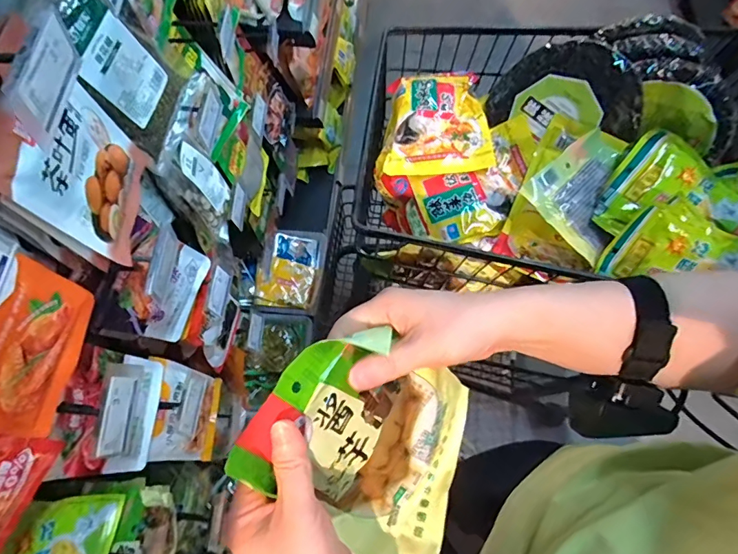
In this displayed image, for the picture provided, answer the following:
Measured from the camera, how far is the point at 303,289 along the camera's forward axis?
125.5 centimetres

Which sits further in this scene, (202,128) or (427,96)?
(427,96)

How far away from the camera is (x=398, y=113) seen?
2.387ft

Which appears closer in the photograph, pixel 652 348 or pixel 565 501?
pixel 652 348

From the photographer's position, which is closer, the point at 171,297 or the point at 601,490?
the point at 601,490

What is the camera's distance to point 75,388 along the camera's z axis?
435 mm

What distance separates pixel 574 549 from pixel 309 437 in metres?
0.212

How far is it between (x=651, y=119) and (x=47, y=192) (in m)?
0.738

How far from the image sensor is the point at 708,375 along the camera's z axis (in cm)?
32.2

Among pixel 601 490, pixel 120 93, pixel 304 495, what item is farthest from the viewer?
pixel 120 93

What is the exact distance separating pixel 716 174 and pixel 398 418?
536 millimetres

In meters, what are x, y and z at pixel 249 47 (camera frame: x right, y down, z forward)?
(-0.263, -0.501, 0.972)

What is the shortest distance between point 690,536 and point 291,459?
0.803 ft

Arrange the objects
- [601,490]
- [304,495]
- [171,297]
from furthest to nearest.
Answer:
1. [171,297]
2. [601,490]
3. [304,495]

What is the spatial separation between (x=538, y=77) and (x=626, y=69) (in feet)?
0.358

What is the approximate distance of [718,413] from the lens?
1.462 ft

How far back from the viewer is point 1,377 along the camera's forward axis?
31.3cm

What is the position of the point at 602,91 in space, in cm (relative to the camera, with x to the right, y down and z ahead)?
(31.7, -25.4, 62.6)

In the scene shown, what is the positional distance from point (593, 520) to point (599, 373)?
4.40 inches

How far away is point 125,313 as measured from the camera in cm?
52.0

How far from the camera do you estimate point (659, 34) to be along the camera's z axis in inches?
24.84

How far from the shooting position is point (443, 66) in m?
0.756

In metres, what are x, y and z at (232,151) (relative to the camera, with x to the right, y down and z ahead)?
(-0.260, -0.237, 0.839)
